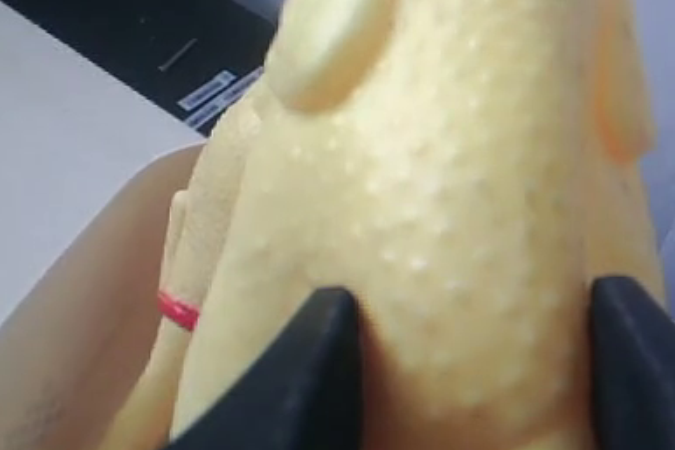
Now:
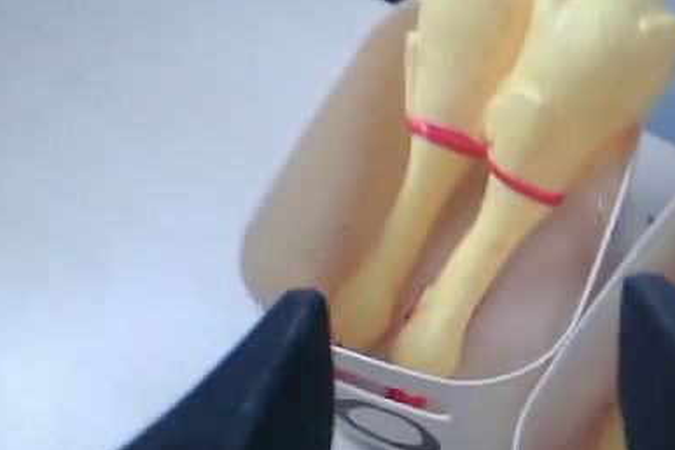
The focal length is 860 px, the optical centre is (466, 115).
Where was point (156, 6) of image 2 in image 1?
out of view
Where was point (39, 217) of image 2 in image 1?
out of view
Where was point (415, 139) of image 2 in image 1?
[165, 321]
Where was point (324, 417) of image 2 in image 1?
on the gripper
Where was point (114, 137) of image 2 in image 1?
out of view
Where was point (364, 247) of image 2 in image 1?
[82, 442]
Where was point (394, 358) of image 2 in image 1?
out of view
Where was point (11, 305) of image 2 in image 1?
out of view
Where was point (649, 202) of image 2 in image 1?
hidden
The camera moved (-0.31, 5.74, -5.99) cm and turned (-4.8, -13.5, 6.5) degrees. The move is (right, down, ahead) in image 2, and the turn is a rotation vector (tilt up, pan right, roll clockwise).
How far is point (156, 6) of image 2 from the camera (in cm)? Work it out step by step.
Same point in image 1: out of view, so can't triangulate
Depth ≈ 80.6 cm
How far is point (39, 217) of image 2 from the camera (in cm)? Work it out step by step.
Same point in image 1: out of view, so can't triangulate
Depth ≈ 65.2 cm
